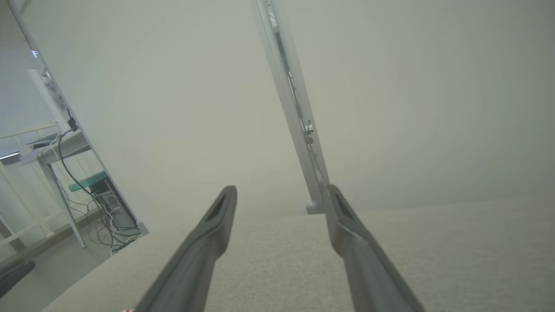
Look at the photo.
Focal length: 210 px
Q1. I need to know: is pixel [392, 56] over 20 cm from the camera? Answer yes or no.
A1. Yes.

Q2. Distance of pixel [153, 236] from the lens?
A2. 56.5 cm.

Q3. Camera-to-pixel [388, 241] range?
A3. 27.9 cm.

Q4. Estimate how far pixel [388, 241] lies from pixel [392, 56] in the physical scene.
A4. 41.6 cm.

